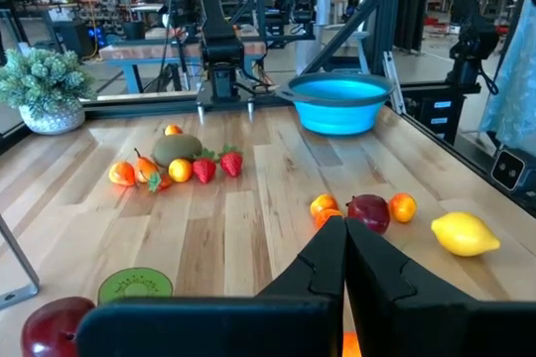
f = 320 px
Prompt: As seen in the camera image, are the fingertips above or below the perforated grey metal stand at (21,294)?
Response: Above

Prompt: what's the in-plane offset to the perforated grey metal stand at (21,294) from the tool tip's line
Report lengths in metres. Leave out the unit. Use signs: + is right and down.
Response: (-0.274, +0.139)

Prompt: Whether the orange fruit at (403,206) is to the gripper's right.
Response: Yep

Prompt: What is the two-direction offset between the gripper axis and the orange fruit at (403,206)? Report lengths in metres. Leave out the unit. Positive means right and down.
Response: (+0.092, +0.099)

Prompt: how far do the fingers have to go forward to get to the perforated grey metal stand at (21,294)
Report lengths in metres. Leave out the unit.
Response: 0.138

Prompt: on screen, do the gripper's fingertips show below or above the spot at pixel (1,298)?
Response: Above

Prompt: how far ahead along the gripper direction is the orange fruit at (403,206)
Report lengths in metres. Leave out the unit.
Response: 0.241

